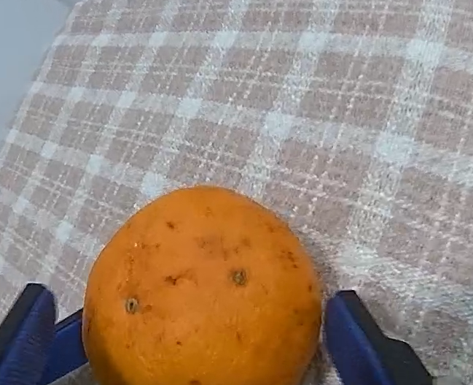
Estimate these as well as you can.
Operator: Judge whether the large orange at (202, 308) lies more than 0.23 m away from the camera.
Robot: no
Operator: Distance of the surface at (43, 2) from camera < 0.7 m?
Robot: yes
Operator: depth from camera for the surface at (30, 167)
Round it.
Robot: about 0.26 m
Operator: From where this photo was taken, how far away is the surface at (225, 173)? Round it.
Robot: about 0.18 m
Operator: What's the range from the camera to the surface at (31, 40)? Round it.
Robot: about 0.30 m
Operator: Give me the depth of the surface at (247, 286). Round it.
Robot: about 0.11 m
